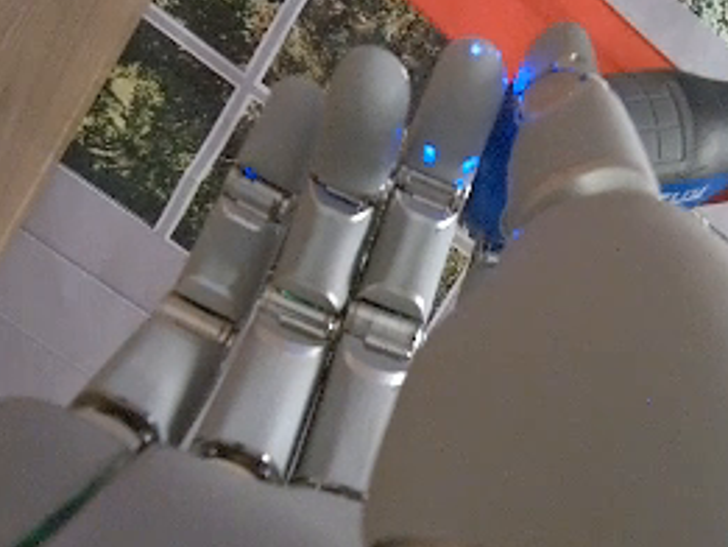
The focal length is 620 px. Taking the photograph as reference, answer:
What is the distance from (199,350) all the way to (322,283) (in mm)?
24

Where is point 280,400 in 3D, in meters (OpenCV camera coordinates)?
(-0.014, 0.021, 0.107)

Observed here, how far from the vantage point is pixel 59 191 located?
0.46 metres

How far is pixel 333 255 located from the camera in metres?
0.12

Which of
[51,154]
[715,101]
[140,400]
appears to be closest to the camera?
[140,400]

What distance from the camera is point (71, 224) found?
0.46 metres

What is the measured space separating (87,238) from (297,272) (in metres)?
0.39

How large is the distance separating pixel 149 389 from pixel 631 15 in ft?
1.46

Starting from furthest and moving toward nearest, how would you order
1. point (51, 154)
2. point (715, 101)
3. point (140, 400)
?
1. point (51, 154)
2. point (715, 101)
3. point (140, 400)

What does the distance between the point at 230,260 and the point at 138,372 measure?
0.03 m

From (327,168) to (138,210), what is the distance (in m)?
0.37

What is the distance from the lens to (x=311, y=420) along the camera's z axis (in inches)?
4.38

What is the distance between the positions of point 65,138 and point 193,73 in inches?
3.70

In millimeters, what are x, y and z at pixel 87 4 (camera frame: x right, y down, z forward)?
(-158, -143, 396)

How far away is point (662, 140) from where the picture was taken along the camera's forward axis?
0.419 feet

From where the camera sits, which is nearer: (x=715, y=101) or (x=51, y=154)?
(x=715, y=101)

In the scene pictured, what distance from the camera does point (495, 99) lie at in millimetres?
120

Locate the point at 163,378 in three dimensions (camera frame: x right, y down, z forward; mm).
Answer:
(-33, 16, 105)

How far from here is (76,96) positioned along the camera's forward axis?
437 millimetres

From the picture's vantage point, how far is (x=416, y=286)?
0.12 m

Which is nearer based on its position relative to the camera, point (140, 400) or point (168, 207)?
point (140, 400)

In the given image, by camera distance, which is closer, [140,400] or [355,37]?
[140,400]

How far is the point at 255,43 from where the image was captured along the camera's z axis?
45.7cm
